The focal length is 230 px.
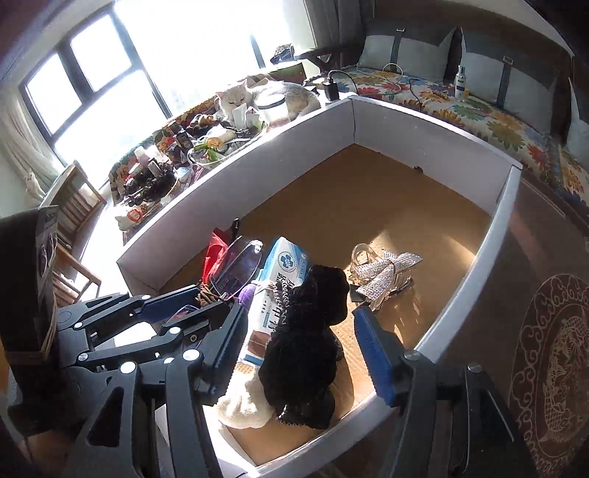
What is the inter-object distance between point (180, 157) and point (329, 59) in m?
1.080

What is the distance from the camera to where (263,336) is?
182mm

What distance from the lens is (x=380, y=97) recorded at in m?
0.717

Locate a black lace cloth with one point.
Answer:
[306,349]

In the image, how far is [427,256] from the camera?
0.805 ft

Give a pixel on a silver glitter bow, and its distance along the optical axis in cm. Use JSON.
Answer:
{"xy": [383, 272], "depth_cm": 19.2}

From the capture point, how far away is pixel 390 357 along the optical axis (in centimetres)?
7.5

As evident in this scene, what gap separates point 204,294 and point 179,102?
9.774ft

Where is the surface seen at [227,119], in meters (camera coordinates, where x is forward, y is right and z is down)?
(0.788, -0.292, -0.551)

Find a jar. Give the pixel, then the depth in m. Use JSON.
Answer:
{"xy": [272, 107], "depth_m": 0.548}

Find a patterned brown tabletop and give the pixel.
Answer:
(552, 353)

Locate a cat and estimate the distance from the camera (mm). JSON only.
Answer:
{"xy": [258, 94], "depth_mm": 700}

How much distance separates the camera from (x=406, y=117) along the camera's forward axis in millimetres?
270

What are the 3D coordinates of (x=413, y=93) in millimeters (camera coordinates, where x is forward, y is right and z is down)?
(682, 483, -667)

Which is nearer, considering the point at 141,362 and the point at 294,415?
the point at 141,362

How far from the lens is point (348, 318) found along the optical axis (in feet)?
0.751

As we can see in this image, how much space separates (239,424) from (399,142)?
440 mm

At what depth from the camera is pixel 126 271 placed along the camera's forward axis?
25.0 cm

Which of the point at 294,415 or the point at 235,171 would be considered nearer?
the point at 294,415

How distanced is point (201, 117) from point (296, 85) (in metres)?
0.433

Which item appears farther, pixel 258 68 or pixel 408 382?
pixel 258 68

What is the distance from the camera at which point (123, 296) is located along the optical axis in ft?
0.488
